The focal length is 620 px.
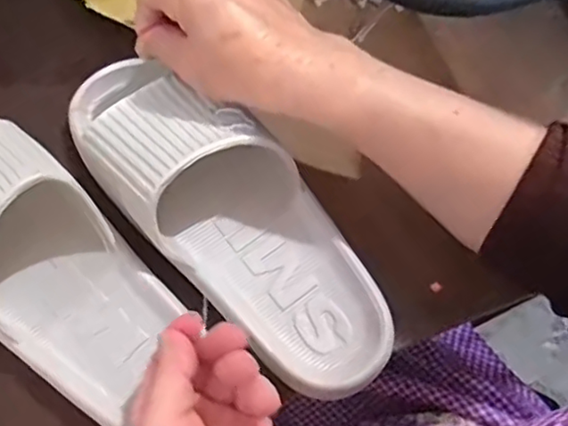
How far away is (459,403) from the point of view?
543mm

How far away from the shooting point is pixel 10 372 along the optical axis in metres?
0.37

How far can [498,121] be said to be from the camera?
351 millimetres

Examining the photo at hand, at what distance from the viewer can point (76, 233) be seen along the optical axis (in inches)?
14.60

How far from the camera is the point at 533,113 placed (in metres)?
0.46

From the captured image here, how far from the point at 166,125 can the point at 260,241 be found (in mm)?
93

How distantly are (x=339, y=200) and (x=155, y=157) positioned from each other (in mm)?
131

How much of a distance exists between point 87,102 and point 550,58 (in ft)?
1.06

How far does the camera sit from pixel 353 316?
0.38 metres

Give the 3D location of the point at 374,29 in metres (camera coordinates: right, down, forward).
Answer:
(0.061, -0.126, 0.467)

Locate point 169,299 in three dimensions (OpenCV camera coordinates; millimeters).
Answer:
(-72, 54, 374)

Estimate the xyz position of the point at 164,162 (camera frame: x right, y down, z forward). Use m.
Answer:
(-0.069, -0.027, 0.354)

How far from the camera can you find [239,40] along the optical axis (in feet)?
1.14

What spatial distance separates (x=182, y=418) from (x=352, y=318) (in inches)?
5.22

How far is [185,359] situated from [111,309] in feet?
0.30

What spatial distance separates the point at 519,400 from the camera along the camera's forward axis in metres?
0.56

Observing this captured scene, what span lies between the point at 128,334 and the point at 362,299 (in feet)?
0.48

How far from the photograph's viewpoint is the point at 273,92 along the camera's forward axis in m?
0.35
